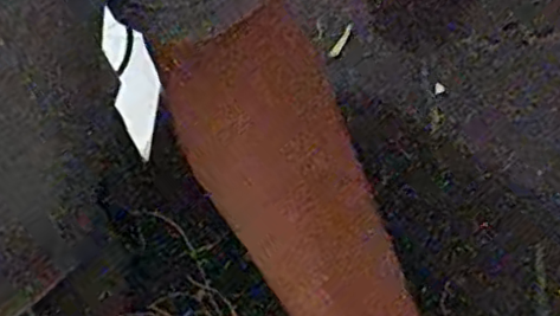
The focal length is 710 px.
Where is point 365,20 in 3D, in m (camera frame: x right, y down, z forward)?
(0.066, -0.102, 0.511)

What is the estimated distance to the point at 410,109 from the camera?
501 millimetres

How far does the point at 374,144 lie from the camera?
0.516m

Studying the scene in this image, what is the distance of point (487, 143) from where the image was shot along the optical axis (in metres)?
0.482

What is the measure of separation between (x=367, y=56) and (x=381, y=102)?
35 mm

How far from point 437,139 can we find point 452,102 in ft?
0.094

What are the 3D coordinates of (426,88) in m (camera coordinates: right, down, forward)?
(0.107, -0.050, 0.494)

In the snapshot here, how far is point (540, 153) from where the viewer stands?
470 mm

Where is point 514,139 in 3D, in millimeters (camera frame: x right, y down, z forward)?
(165, -13, 476)

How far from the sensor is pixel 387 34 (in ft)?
1.663

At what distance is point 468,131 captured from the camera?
19.38 inches

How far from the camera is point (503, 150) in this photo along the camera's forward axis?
47.4 cm

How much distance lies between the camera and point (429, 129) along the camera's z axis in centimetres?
49.8

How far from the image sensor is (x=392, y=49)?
50.1 centimetres
